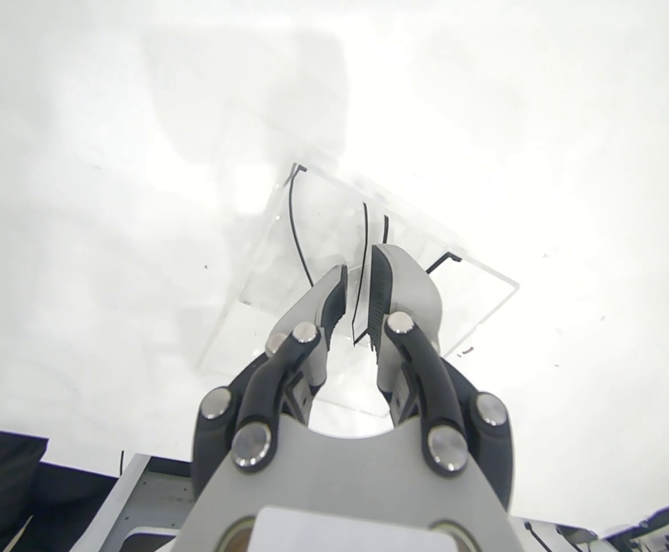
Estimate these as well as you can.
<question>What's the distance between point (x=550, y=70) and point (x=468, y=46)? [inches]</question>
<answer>Around 1.4 in.</answer>
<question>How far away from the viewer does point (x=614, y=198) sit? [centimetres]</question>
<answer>Looks like 11.6 cm.</answer>
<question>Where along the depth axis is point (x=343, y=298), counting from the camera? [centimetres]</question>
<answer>Estimated at 11.0 cm.</answer>
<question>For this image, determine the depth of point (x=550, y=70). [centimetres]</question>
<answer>Approximately 8.9 cm.</answer>
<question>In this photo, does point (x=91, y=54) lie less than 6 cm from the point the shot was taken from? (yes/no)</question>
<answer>No.</answer>
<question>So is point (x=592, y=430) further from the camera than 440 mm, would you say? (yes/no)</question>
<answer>No.</answer>
